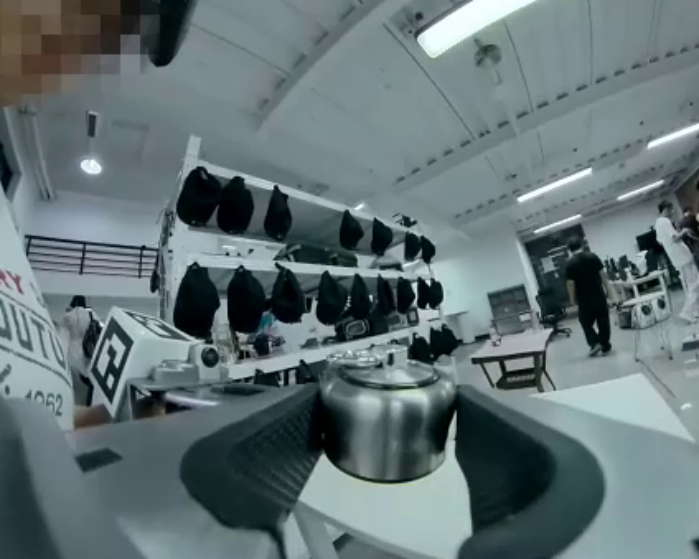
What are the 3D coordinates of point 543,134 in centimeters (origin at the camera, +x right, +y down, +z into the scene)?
(235.9, -181.1, 222.1)

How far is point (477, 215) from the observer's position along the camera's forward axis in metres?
4.16

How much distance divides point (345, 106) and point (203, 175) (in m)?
1.51

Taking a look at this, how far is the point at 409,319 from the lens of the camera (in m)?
2.12

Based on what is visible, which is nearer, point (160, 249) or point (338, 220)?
point (160, 249)

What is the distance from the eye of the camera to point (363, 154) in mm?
2509

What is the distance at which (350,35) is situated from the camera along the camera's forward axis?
1.08 m

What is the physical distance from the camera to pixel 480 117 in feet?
6.66

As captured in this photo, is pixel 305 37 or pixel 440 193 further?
pixel 440 193

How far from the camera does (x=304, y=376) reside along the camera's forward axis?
3.344 feet

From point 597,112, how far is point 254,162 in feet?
13.31

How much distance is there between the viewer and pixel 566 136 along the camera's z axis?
2.21m

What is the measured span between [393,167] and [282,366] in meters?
2.59

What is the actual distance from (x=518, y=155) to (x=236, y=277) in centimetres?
362.9

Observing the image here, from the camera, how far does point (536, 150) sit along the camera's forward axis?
256.5cm

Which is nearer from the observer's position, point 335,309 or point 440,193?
point 335,309

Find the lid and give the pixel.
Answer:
(389, 373)

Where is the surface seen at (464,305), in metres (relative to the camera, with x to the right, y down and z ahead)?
(2.356, 0.579, 4.814)
